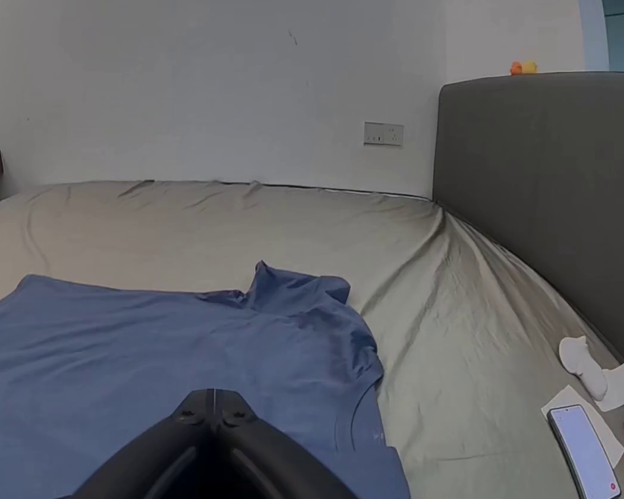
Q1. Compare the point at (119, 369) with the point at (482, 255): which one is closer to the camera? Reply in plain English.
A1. Comparing the point at (119, 369) and the point at (482, 255), the smaller distance from the camera belongs to the point at (119, 369).

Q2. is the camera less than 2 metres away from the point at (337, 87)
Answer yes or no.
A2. yes

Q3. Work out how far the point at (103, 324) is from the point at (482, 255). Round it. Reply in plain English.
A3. The real-world distance between the point at (103, 324) and the point at (482, 255) is approximately 0.9 metres.

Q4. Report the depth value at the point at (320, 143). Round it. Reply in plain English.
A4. The distance between the lens and the point at (320, 143) is 1.4 metres.

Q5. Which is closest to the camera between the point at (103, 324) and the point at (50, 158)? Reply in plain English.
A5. Depth-wise, of the point at (103, 324) and the point at (50, 158), the nearer is the point at (103, 324).

